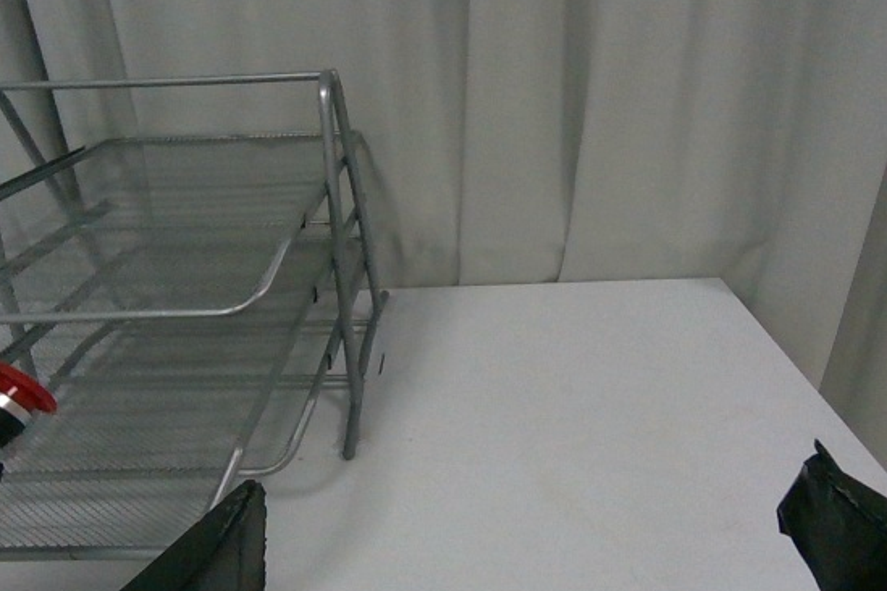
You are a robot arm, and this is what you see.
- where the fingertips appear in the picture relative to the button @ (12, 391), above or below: below
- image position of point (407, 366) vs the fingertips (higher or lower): higher
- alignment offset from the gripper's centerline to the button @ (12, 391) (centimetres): 25 left, then 13 down
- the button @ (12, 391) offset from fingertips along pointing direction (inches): 8
